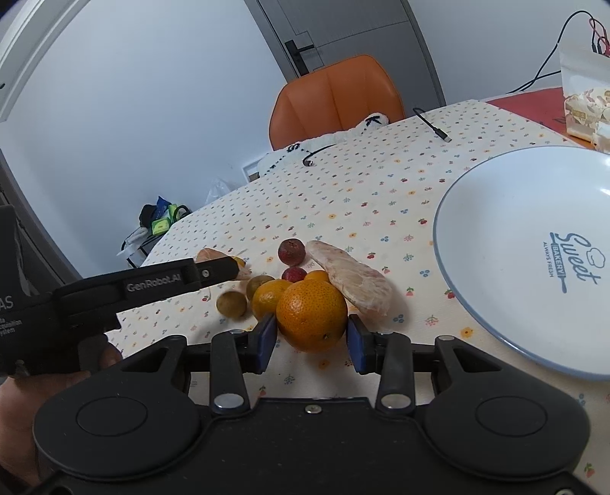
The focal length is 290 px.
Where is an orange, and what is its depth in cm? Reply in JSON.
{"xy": [312, 310], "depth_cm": 12.2}
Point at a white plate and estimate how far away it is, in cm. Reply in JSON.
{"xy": [522, 227], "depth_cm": 16.6}
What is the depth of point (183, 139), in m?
1.596
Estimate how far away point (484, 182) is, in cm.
18.7
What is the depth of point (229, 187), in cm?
160.6
